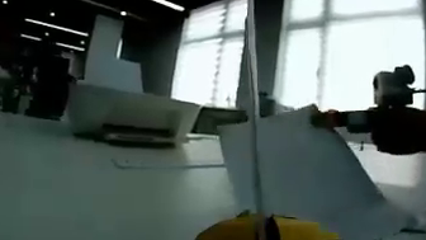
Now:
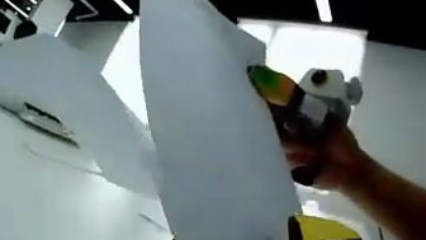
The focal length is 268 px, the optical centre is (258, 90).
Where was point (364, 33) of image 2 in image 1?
out of view
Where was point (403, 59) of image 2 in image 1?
out of view
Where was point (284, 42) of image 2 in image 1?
out of view
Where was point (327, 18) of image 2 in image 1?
out of view
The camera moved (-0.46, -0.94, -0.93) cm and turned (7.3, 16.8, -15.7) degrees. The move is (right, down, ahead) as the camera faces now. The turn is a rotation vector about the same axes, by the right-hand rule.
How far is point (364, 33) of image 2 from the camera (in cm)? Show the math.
Same point in image 1: out of view, so can't triangulate
Depth by eye ≈ 280.4 cm
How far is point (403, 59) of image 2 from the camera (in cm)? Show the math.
Same point in image 1: out of view, so can't triangulate
Depth by eye ≈ 252.7 cm
